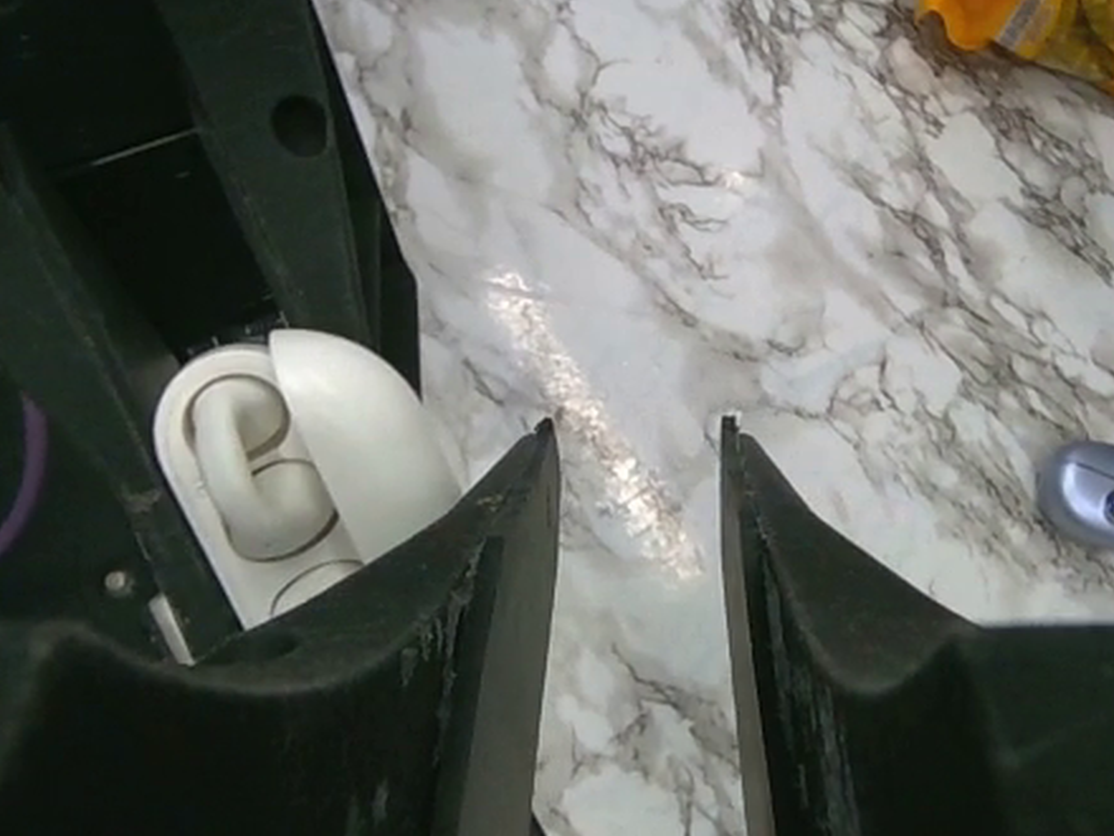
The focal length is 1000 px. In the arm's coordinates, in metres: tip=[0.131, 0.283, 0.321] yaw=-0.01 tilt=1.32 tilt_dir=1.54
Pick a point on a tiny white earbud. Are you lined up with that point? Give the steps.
Tiny white earbud: pixel (274, 510)
Spot straight below the gripper: (611, 683)
Error right in the picture ≈ -0.051 m
Error up in the picture ≈ -0.009 m (measured in the arm's xy plane; from this camera angle, the point appears above the landing spot)
Picture right, in the arm's axes = (cos(yaw), sin(yaw)) = (cos(-0.01), sin(-0.01)) = (1.000, -0.010)
Picture up, in the arm's axes = (-sin(yaw), cos(yaw)) = (0.010, 1.000)
Move = error right × picture right + error up × picture up = -0.051 × (1.000, -0.010) + (-0.009) × (0.010, 1.000) = (-0.051, -0.008) m
Target = tip + move = (0.131, 0.283) + (-0.051, -0.008) = (0.080, 0.275) m
Length of the move = √((-0.051)² + (-0.008)²) = 0.052 m
Lined up (within 0.02 m)? 0.052 ≥ 0.02, so no
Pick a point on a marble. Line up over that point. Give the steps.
Marble: pixel (697, 186)
Spot straight below the gripper: (611, 683)
Error right in the picture ≈ 0.042 m
Error up in the picture ≈ 0.248 m
Picture right, in the arm's axes = (cos(yaw), sin(yaw)) = (cos(-0.01), sin(-0.01)) = (1.000, -0.010)
Picture up, in the arm's axes = (-sin(yaw), cos(yaw)) = (0.010, 1.000)
Move = error right × picture right + error up × picture up = 0.042 × (1.000, -0.010) + 0.248 × (0.010, 1.000) = (0.044, 0.248) m
Target = tip + move = (0.131, 0.283) + (0.044, 0.248) = (0.175, 0.531) m
Length of the move = √(0.044² + 0.248²) = 0.252 m
Lined up before the move (within 0.02 m)? 0.252 ≥ 0.02, so no
